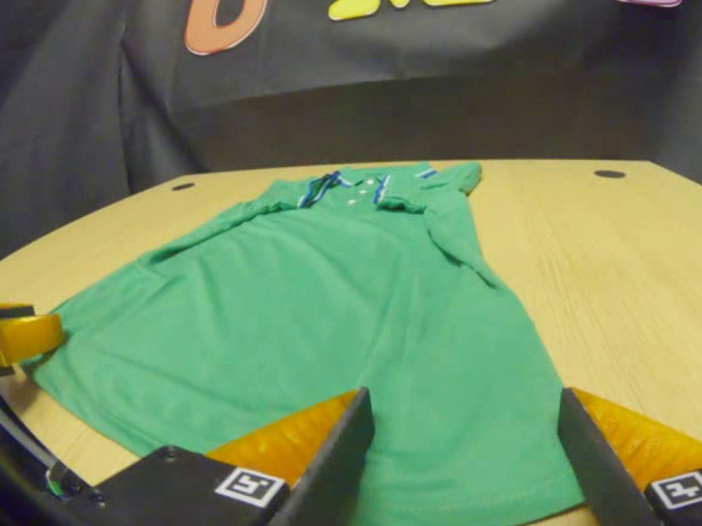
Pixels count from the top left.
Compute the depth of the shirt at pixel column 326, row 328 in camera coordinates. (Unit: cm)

Approx. 25.7 cm.

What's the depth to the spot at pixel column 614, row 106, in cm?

Approx. 52.0 cm.

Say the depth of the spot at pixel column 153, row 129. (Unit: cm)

Approx. 94.1 cm.

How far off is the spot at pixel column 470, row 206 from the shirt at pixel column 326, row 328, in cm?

Approx. 27.6 cm.

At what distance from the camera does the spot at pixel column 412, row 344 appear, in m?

Approx. 0.226 m.

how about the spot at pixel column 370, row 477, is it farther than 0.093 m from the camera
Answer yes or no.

Yes.

